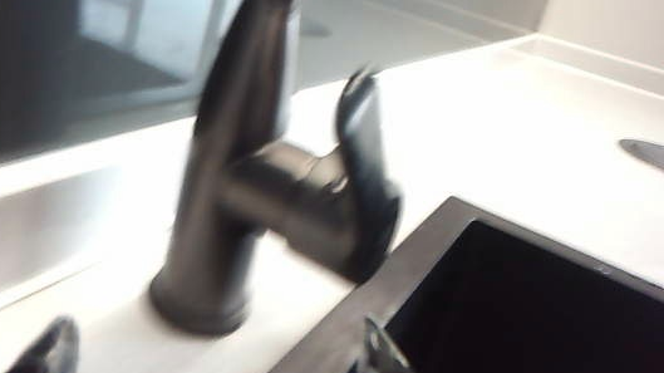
Estimate how far from the lens the faucet at (250, 185) is. I need it in mm. Answer in JSON.
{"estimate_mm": 219}
